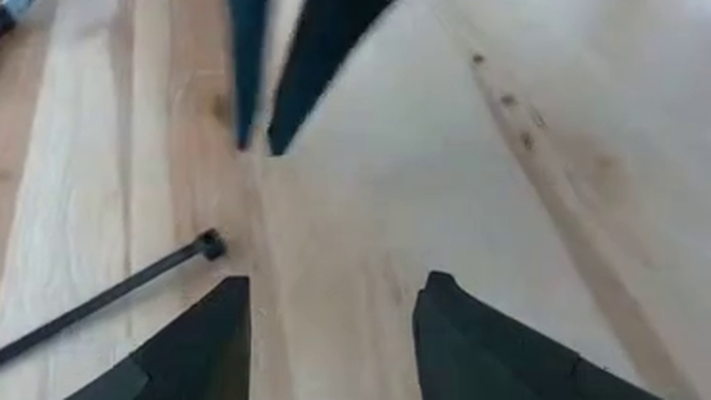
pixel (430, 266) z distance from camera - 179 mm
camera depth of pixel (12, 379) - 161 mm
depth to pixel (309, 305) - 172 mm
